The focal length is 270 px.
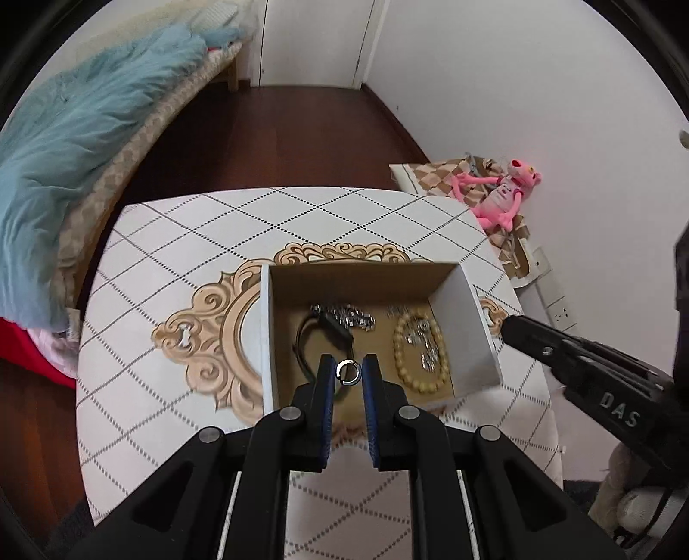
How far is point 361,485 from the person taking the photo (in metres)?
0.186

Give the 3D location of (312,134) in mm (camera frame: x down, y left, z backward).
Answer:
(-860, 182, -1242)

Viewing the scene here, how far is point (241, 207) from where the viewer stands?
310 millimetres

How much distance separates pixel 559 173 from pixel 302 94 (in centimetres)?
180.8

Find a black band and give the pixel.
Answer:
[310, 340]

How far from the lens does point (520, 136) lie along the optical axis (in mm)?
613

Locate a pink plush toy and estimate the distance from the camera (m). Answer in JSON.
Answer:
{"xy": [504, 194], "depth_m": 0.658}

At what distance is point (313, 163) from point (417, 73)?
0.838 meters

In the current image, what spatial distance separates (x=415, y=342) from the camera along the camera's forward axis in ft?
0.857

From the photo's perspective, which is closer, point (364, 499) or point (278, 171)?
point (364, 499)

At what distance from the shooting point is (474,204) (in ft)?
2.571

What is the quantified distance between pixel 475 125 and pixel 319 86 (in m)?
1.585

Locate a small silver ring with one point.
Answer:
(348, 371)

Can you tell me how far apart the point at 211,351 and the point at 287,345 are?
0.073 meters

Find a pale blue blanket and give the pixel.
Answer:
(82, 129)

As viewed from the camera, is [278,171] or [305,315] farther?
[278,171]

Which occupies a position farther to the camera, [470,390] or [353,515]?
[470,390]

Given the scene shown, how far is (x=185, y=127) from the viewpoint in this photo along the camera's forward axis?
1131 mm

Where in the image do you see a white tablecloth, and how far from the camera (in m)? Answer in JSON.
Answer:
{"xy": [181, 241], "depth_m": 0.269}

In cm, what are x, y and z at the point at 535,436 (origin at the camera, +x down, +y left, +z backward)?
(17.7, -23.4, -22.8)

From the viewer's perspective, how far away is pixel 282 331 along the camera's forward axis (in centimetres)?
24.1

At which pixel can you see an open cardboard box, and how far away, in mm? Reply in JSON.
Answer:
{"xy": [474, 321], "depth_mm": 215}

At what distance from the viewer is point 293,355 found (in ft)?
0.762
